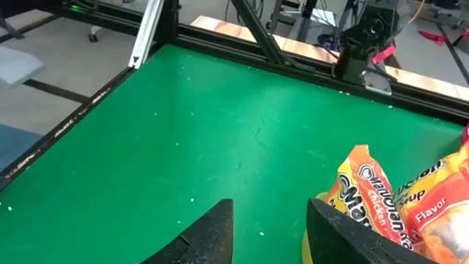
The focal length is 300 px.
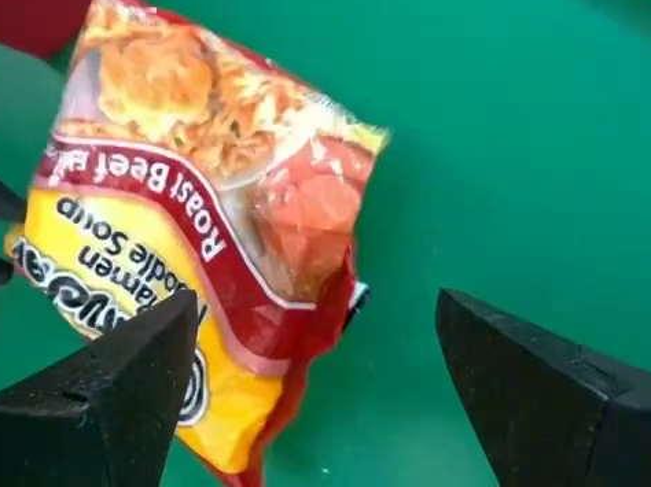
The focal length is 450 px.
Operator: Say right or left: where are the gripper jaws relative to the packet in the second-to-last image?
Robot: left
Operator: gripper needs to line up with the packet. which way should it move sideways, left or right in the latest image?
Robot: left
